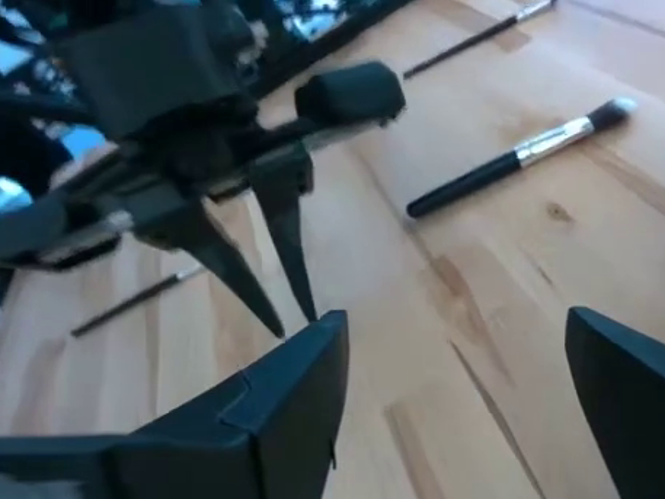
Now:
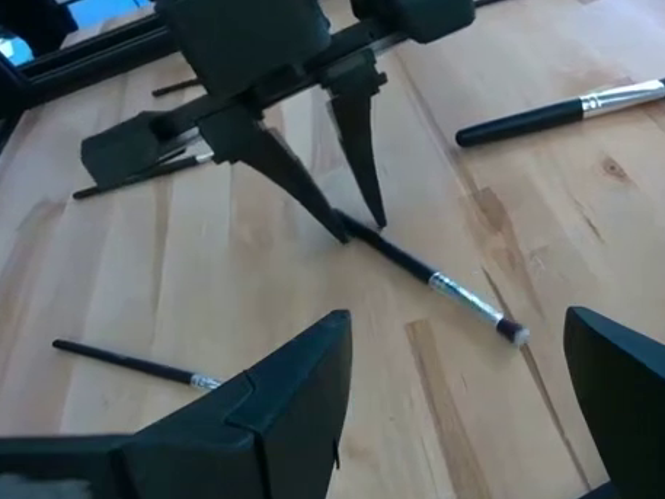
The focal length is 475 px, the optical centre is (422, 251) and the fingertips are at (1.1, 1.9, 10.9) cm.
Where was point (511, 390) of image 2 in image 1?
[489, 460]
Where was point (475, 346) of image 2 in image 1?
[450, 420]
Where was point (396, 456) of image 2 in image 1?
out of view
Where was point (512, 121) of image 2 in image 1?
[458, 183]
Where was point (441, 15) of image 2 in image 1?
[370, 96]
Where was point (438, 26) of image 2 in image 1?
[367, 105]
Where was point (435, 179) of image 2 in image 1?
[394, 256]
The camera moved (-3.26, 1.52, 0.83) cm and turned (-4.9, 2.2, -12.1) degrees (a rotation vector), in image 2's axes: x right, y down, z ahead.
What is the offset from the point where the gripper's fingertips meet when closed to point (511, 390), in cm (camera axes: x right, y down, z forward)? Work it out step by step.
Match in image 1: (489, 460)
Lens distortion: small
With the camera's turn undone = (489, 460) rotated by (4.9, -2.2, 12.1) degrees = (429, 420)
Parallax in x = 429 − 511 = -82 px
Pixels from centre = 429 − 422 = 7 px
Depth = (focal length × move right − pixels from centre × move ahead) ÷ parallax = (475 × (-3.26) − 7 × 0.83) ÷ (-82) = (-1548.5 − 5.81) ÷ (-82) = -1554.31 ÷ (-82) = 19.0 cm
Right of the camera = (x − centre x) × depth ÷ focal length = (511 − 422) × 19.0 ÷ 475 = 3.6 cm
Down from the camera = (y − centre y) × depth ÷ focal length = (390 − 251) × 19.0 ÷ 475 = 5.6 cm
From the fingertips = (right, down, depth) − fingertips = (3.6, 5.6, 19.0) − (1.1, 1.9, 10.9) = (2.5, 3.7, 8.1) cm
Between the fingers? no
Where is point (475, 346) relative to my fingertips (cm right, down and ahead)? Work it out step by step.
Match in image 1: (450, 420)
Lens distortion: small
With the camera's turn undone = (450, 420) rotated by (4.9, -2.2, 12.1) degrees = (400, 376)
Parallax in x = 400 − 475 = -75 px
Pixels from centre = 400 − 422 = -22 px
Depth = (focal length × move right − pixels from centre × move ahead) ÷ parallax = (475 × (-3.26) − (-22) × 0.83) ÷ (-75) = (-1548.5 − (-18.26)) ÷ (-75) = -1530.24 ÷ (-75) = 20.4 cm
Right of the camera = (x − centre x) × depth ÷ focal length = (475 − 422) × 20.4 ÷ 475 = 2.3 cm
Down from the camera = (y − centre y) × depth ÷ focal length = (346 − 251) × 20.4 ÷ 475 = 4.1 cm
From the fingertips = (right, down, depth) − fingertips = (2.3, 4.1, 20.4) − (1.1, 1.9, 10.9) = (1.2, 2.2, 9.5) cm
Between the fingers? no
